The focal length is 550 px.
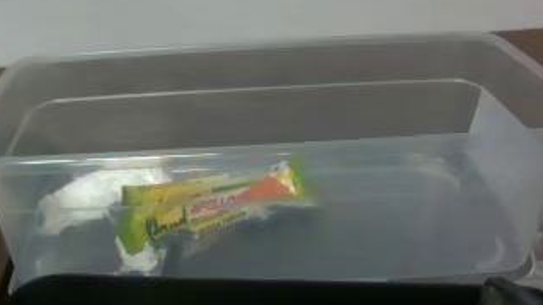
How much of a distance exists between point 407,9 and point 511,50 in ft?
0.918

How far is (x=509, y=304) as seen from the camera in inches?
3.63

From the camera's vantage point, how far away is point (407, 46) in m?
0.373

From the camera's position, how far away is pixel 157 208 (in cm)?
30.8

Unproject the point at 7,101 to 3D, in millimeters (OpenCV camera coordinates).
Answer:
(-156, -30, 307)

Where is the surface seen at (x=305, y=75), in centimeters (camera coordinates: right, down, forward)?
(2.1, -5.1, 37.4)

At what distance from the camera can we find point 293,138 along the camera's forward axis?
15.62 inches

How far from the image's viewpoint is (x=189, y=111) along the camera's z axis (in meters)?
0.375

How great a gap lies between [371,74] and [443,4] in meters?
0.287

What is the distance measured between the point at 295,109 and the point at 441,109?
0.099 metres

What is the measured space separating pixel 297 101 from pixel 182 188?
0.367 ft

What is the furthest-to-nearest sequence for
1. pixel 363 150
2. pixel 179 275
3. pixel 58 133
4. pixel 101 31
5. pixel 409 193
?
pixel 101 31 > pixel 409 193 > pixel 58 133 > pixel 179 275 > pixel 363 150

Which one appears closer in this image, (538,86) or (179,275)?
(179,275)

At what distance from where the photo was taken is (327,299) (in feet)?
0.885

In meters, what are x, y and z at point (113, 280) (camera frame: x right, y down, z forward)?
(-0.078, 0.063, 0.265)

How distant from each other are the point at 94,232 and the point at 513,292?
23.3cm

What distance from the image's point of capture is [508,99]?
348mm

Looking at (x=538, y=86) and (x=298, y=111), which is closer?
(x=538, y=86)

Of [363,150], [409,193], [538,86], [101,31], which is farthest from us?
[101,31]

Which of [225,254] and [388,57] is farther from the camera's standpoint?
[388,57]

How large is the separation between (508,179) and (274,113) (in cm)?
14.6

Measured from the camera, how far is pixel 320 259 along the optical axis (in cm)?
31.6

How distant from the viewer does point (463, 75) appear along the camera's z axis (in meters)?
0.381
